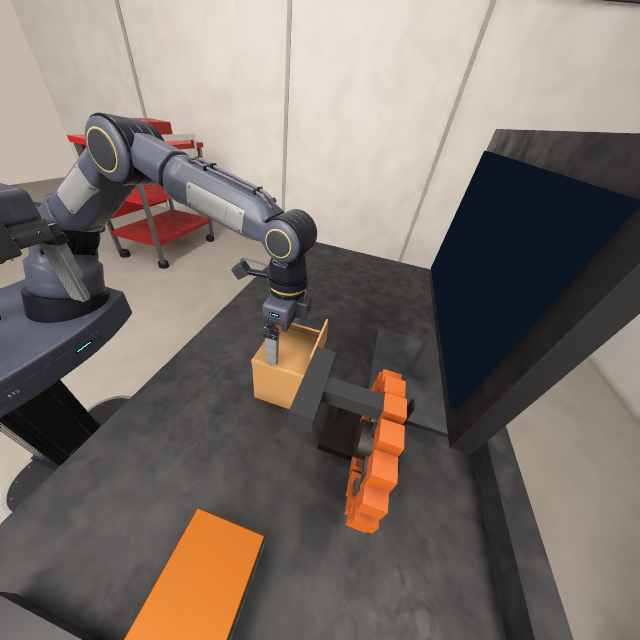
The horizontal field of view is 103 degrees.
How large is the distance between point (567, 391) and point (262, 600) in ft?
8.148

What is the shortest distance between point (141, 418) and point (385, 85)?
10.106 feet

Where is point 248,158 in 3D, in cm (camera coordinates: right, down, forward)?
(-84.6, -191.0, 297.6)

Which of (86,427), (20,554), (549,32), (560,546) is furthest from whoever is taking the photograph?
(549,32)

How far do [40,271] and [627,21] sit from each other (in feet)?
11.818

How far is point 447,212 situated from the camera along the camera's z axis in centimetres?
273.6

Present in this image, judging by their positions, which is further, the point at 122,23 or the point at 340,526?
the point at 122,23

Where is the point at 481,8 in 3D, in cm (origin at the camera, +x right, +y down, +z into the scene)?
(121.5, -234.4, 189.3)

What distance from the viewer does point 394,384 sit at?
345 mm

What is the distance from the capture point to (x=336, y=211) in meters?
3.053

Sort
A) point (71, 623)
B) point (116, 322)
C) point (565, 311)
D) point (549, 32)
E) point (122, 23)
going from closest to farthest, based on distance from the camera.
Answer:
point (565, 311), point (71, 623), point (116, 322), point (549, 32), point (122, 23)

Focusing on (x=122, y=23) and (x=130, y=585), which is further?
(x=122, y=23)

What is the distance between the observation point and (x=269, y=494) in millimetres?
438

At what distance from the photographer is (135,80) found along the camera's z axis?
281.4 cm

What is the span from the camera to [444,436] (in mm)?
562

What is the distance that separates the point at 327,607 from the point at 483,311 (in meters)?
0.463

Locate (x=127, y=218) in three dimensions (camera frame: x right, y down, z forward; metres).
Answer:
(-2.475, -1.305, 3.235)

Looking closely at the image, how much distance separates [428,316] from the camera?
0.916 m

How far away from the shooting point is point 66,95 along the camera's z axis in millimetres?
3134

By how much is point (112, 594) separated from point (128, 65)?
14.346 ft

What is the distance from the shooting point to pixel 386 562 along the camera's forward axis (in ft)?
1.279

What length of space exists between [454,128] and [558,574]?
3123mm

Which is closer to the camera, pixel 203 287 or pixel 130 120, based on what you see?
pixel 130 120
